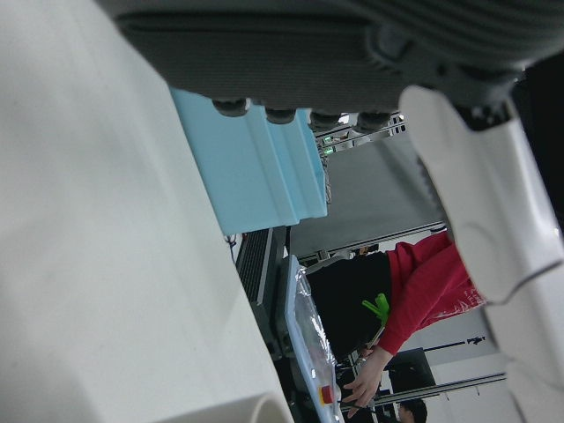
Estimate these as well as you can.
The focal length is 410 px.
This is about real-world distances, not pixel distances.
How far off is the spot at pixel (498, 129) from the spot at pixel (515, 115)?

5mm

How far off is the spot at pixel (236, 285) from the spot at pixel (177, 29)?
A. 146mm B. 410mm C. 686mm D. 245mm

B.

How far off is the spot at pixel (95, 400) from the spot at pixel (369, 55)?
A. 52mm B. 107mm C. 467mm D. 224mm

D.

